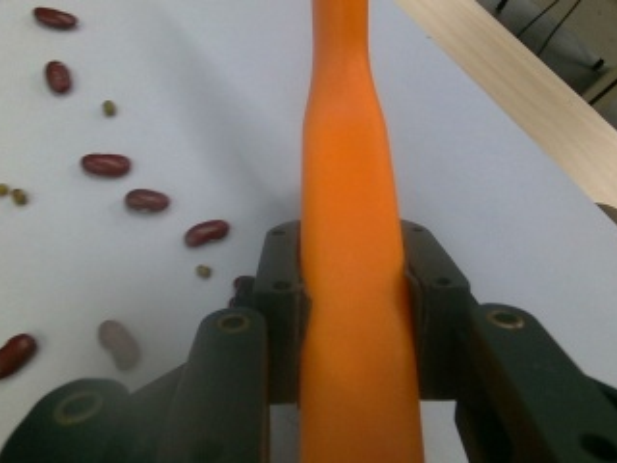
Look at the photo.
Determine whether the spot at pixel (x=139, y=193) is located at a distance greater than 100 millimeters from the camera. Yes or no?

yes

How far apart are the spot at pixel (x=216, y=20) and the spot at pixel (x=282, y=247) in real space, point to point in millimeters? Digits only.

155

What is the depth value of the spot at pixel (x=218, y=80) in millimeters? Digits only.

184

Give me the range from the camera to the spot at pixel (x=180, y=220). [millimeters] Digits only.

151

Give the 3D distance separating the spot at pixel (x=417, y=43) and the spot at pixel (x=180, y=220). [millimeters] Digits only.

165

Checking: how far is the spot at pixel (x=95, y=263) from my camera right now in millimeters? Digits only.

137

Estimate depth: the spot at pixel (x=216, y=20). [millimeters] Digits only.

200

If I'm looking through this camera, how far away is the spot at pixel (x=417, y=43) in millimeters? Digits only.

229

